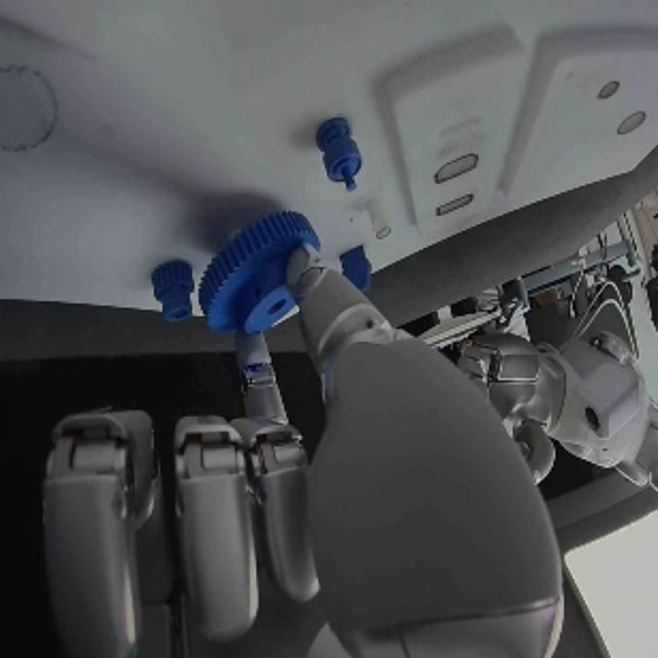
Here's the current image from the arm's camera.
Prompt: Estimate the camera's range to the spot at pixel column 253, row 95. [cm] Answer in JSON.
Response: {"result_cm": 7.7}

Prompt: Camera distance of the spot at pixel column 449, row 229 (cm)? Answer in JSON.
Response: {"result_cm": 21.1}

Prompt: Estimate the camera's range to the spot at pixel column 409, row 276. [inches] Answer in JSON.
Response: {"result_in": 12.2}

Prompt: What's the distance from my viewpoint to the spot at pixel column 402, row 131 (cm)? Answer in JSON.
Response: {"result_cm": 10.0}

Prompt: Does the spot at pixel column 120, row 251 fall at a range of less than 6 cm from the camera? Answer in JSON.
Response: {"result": false}

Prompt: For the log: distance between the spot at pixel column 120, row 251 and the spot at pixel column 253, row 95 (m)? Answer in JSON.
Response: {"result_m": 0.078}

